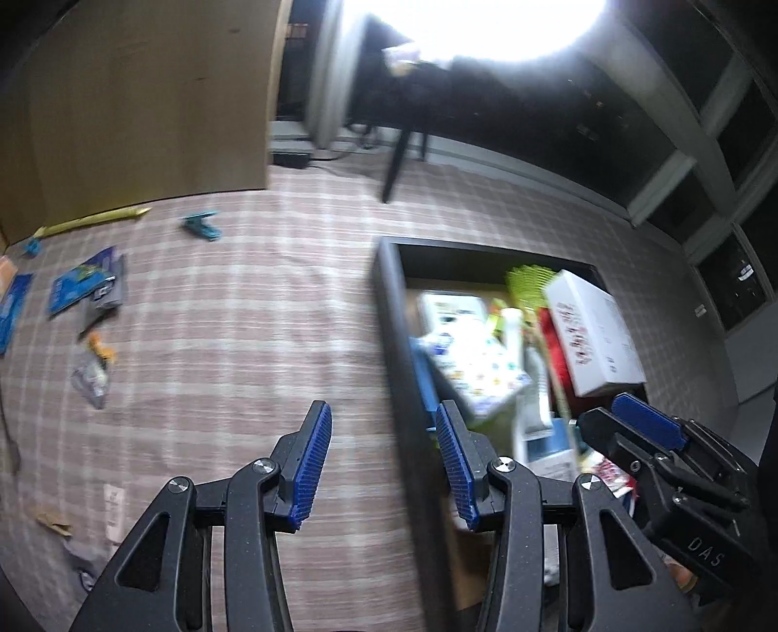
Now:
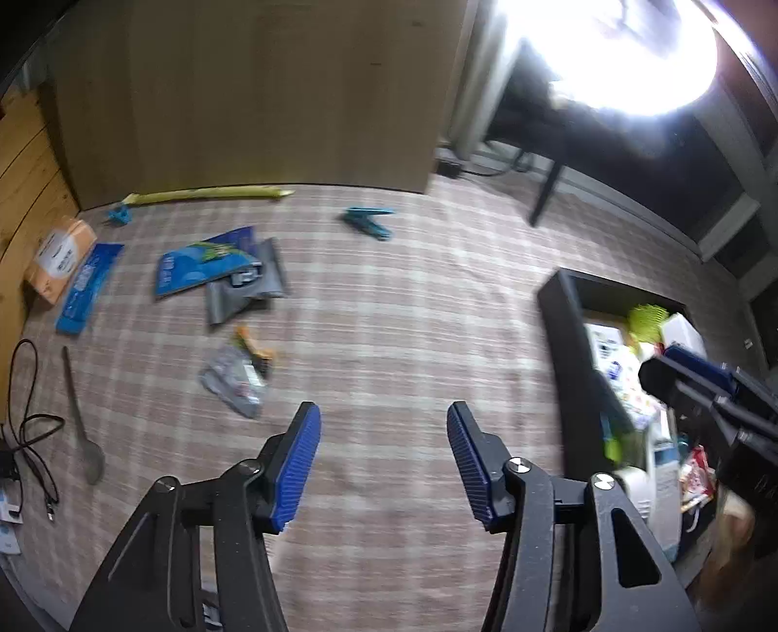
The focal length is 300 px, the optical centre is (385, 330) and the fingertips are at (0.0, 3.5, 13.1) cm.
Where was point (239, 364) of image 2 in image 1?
[91, 364]
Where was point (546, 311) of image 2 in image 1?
[376, 287]
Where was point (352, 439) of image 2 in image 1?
[165, 425]
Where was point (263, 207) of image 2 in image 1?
[127, 226]
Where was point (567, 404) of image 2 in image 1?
[394, 387]
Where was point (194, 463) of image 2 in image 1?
[69, 449]
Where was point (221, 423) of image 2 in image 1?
[83, 414]
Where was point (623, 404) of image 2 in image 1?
[454, 383]
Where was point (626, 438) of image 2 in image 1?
[472, 426]
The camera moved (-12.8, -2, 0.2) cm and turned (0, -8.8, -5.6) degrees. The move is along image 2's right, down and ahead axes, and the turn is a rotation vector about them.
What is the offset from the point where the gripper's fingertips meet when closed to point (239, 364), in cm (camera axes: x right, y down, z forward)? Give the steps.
Match in image 1: (91, 364)
Lens distortion: too large to triangulate
Depth ≈ 20.7 cm
Right of the camera ≈ -11.1 cm
Down from the camera ≈ 2.6 cm
Offset = (right, down, depth) − fingertips = (-11.1, 2.6, 20.7) − (0.0, 3.5, 13.1) = (-11.1, -0.9, 7.6) cm
Between the fingers? no
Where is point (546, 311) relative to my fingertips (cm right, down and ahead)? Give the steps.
Match in image 1: (376, 287)
Lens distortion: too large to triangulate
Depth ≈ 27.4 cm
Right of the camera ≈ 16.5 cm
Down from the camera ≈ -1.9 cm
Offset = (right, down, depth) − fingertips = (16.5, -1.9, 27.4) − (0.0, 3.5, 13.1) = (16.5, -5.4, 14.3) cm
Between the fingers? no
